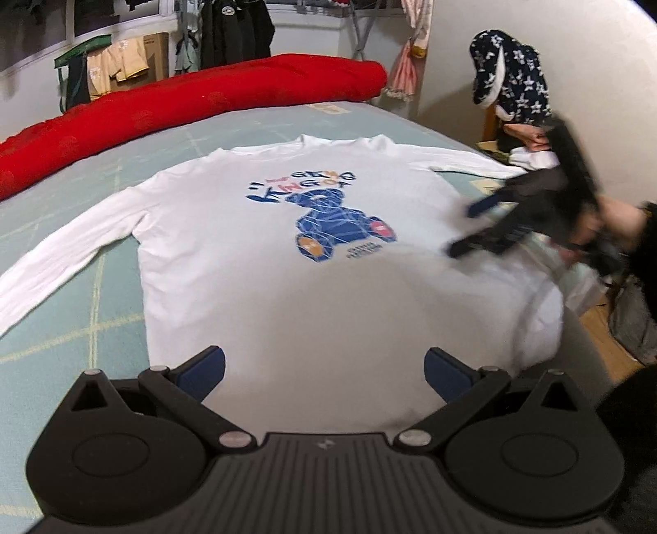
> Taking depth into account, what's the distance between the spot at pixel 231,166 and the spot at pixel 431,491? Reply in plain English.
The distance of the spot at pixel 231,166 from the spot at pixel 431,491 is about 44.8 centimeters.
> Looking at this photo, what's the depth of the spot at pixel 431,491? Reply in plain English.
The depth of the spot at pixel 431,491 is 4.3 centimeters.
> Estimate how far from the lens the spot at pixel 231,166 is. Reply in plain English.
The range from the camera to the spot at pixel 231,166 is 41.2 centimeters.
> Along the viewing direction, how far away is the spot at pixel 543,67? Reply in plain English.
In camera coordinates, the spot at pixel 543,67 has a depth of 89.9 centimeters.
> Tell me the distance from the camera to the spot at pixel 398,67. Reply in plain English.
In camera coordinates, the spot at pixel 398,67 has a depth of 175.7 centimeters.
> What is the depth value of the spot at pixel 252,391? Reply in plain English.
Seen from the camera, the spot at pixel 252,391 lies at a depth of 17.9 centimeters.
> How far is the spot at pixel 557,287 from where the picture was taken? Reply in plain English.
The distance from the camera to the spot at pixel 557,287 is 27.9 centimeters.
